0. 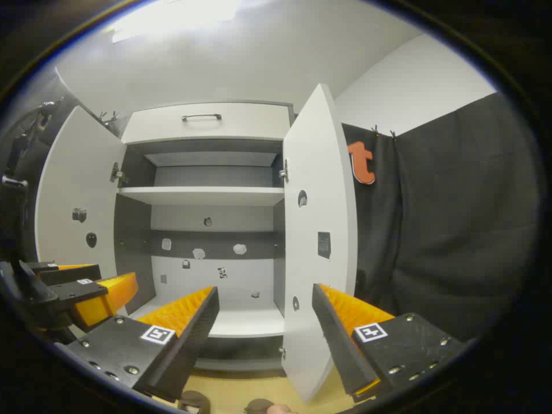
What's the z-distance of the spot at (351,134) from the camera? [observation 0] around 969 mm
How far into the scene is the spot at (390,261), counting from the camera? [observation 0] around 835 mm
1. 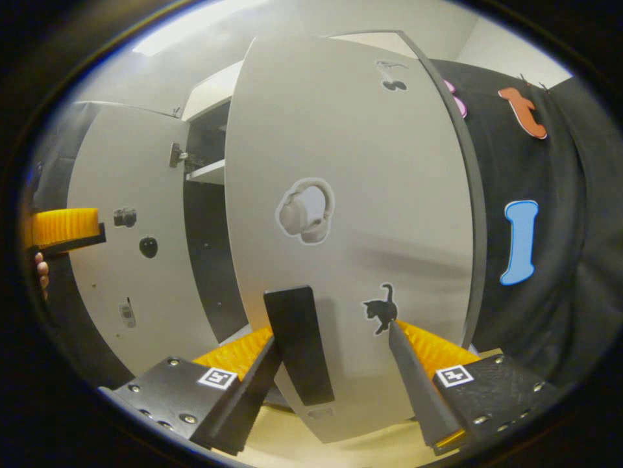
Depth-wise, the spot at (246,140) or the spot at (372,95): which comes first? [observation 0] the spot at (246,140)
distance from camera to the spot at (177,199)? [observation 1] around 358 mm
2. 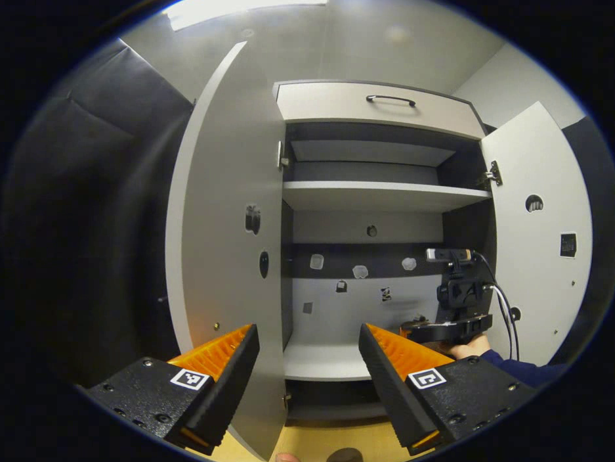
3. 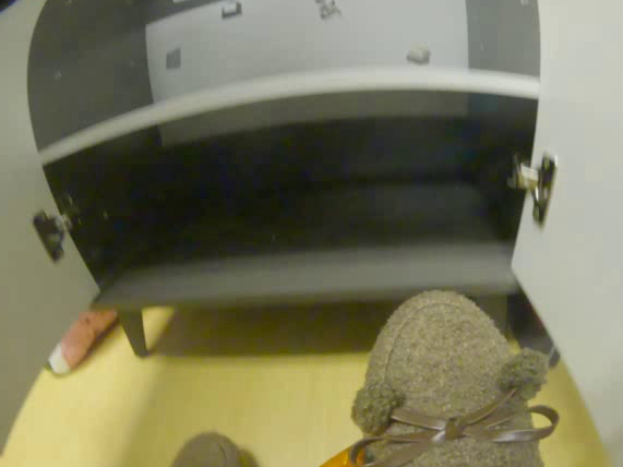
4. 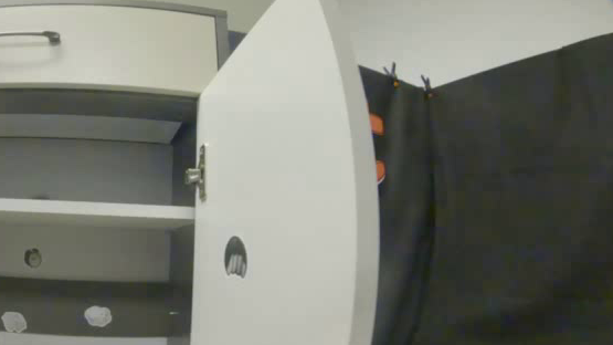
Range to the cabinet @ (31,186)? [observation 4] around 477 mm
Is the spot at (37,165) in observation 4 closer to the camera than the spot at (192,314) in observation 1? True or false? false
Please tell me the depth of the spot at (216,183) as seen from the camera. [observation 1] around 474 mm
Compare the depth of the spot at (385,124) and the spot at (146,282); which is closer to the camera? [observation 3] the spot at (146,282)
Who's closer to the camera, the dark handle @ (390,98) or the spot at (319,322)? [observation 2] the dark handle @ (390,98)
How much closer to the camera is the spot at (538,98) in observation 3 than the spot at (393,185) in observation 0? 683 mm
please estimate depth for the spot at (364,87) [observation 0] around 1608 mm
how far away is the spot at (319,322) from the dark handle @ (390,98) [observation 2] around 700 mm
